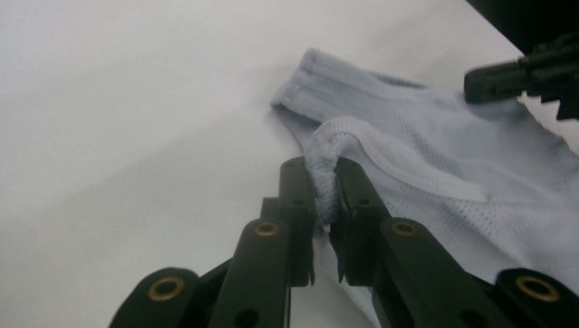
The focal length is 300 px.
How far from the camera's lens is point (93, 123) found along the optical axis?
18.3cm

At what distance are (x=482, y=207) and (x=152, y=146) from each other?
20.7 centimetres

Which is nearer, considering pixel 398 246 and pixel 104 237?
pixel 398 246

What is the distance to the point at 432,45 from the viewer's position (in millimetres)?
346

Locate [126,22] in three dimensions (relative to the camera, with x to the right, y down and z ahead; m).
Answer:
(-0.124, -0.107, 0.223)

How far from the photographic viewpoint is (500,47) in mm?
401

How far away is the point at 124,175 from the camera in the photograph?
17.6cm

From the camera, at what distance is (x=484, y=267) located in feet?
0.60

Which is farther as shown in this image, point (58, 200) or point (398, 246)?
point (58, 200)

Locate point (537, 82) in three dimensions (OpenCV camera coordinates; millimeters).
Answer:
(192, -63, 227)

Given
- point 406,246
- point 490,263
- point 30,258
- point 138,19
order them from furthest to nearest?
point 138,19 > point 490,263 > point 30,258 > point 406,246

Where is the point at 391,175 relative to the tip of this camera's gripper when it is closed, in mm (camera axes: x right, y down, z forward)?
(47, -1, 51)

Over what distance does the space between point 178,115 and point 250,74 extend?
70mm

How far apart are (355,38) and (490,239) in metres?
0.22

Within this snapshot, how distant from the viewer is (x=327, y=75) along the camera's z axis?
0.666 feet

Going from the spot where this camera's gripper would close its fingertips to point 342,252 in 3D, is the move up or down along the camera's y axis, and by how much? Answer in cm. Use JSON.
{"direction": "down", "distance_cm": 1.7}

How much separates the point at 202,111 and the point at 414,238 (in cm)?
17.8

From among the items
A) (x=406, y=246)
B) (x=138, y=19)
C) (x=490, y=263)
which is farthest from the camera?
(x=138, y=19)

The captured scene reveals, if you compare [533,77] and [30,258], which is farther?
[533,77]

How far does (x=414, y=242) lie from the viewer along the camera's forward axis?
0.07m

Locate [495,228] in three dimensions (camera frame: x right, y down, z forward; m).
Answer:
(0.124, 0.039, 0.178)

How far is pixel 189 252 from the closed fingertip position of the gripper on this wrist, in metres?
0.10

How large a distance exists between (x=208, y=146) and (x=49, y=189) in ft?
0.29

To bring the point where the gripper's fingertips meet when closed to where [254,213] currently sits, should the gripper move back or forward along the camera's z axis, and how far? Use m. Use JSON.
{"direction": "forward", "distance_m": 0.078}

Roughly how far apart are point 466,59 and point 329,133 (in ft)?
1.07

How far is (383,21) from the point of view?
1.102 feet

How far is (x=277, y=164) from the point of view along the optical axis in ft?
0.70
